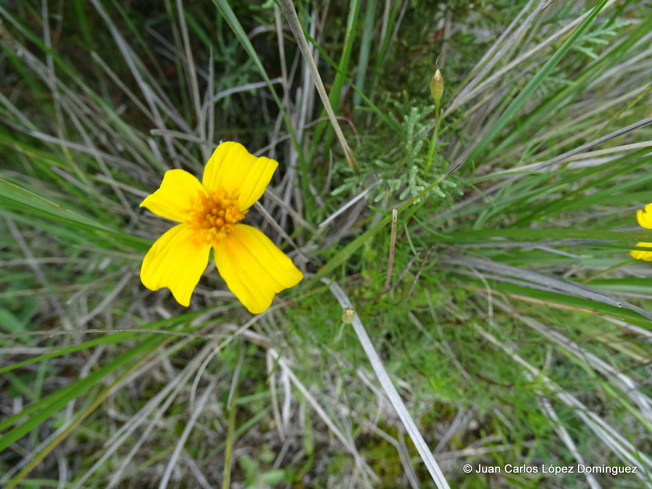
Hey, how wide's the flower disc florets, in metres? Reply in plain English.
Side to side, the width of the flower disc florets is about 0.012 metres.
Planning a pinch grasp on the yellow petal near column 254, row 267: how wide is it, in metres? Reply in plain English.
The span of the yellow petal near column 254, row 267 from edge to edge is 0.014 metres.
